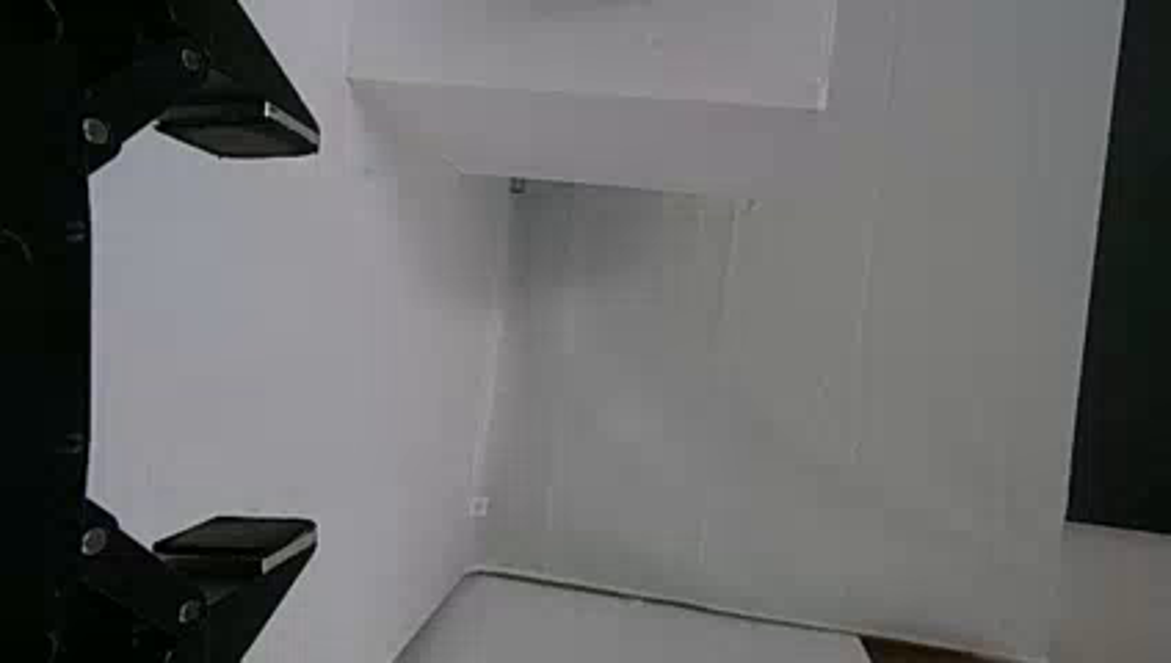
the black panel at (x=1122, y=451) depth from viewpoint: 99.6 centimeters
